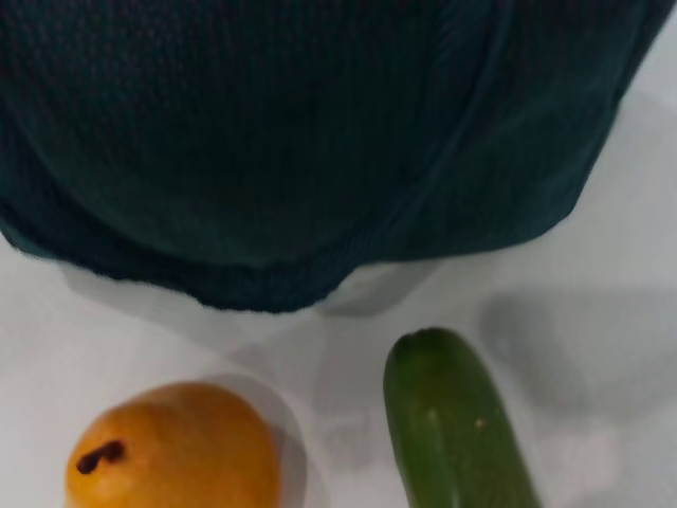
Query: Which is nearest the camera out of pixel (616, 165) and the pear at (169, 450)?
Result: That's the pear at (169, 450).
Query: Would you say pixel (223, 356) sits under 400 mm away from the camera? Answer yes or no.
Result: Yes
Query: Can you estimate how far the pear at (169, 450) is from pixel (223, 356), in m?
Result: Straight line: 0.098 m.
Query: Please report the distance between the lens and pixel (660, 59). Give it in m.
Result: Depth: 0.328 m.
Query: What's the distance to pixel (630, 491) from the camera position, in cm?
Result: 26.3 cm.
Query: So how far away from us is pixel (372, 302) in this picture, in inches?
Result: Estimated at 11.6 in.
